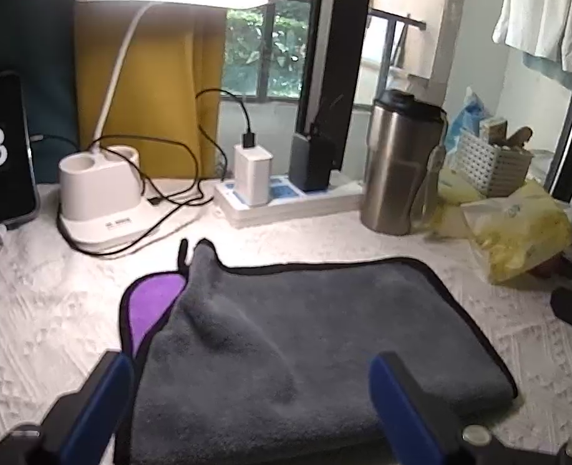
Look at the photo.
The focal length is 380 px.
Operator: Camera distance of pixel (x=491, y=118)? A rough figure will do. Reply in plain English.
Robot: Along the camera's viewing axis, pixel (x=491, y=118) is 495 mm out.
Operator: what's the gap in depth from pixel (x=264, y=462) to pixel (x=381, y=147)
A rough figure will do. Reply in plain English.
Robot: Pixel (x=381, y=147) is farther from the camera than pixel (x=264, y=462) by 216 mm.
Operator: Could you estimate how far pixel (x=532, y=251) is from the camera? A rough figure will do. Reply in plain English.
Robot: Pixel (x=532, y=251) lies at roughly 361 mm from the camera.
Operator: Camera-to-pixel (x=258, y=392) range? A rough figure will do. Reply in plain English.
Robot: The z-distance from the camera to pixel (x=258, y=392) is 219 mm.
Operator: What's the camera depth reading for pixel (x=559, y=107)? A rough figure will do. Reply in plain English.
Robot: From where the picture was taken, pixel (x=559, y=107) is about 1583 mm away.
